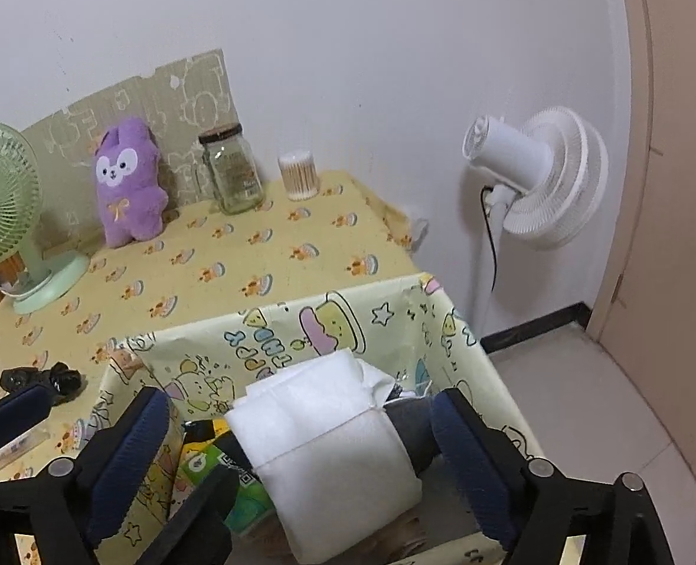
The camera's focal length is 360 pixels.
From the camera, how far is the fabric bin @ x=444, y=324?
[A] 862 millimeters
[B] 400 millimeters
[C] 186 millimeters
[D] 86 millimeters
[C]

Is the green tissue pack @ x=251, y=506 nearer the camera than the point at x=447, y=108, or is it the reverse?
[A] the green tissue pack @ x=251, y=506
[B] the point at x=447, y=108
[A]

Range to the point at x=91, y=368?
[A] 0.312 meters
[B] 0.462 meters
[A]

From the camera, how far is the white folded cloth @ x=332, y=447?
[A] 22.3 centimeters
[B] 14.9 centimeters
[B]

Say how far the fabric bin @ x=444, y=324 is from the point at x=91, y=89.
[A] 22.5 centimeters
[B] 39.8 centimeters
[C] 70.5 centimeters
[C]

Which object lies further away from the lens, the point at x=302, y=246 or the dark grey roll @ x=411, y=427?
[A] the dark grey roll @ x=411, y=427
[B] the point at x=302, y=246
[B]

